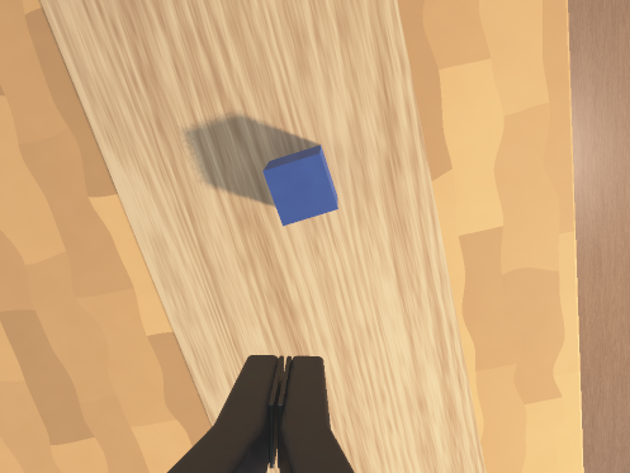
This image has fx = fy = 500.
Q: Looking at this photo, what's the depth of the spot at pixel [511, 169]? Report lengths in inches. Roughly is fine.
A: 13
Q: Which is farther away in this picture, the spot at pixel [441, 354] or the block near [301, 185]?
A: spot at pixel [441, 354]
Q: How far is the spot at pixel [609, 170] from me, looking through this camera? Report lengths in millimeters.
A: 1258
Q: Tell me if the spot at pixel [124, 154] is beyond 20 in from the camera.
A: Nope
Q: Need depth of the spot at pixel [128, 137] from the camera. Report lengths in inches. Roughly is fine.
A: 13
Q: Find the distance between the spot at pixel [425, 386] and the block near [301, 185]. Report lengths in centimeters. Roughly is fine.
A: 19
